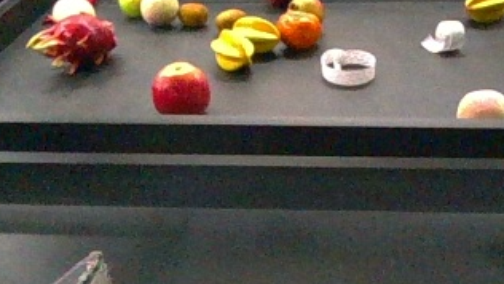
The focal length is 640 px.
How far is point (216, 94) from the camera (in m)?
1.097
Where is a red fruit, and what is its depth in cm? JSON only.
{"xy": [80, 39], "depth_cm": 116.4}
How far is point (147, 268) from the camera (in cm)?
73.8
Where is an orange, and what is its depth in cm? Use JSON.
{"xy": [300, 29], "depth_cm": 122.9}
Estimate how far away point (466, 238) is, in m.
0.769
